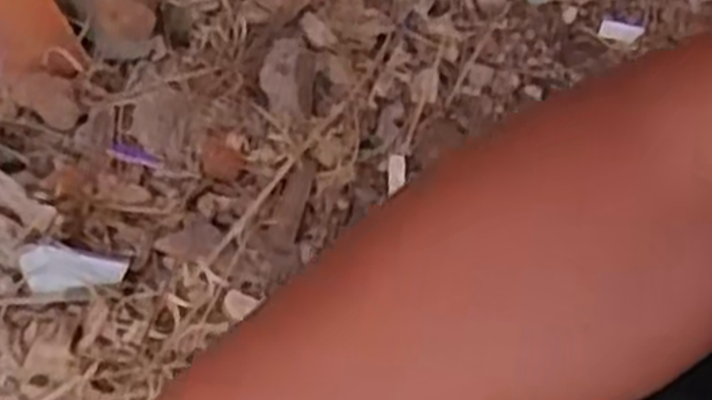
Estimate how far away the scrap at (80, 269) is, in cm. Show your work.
Opposite edges: (19, 267), (129, 267)
Physical size ≈ 9.3 cm
Size in the image = 129 - 19 = 110 px
Focal length ≈ 1030 px
Distance = focal length * physical size / size in the image = 1030 * 9.3 / 110 = 87.1 cm
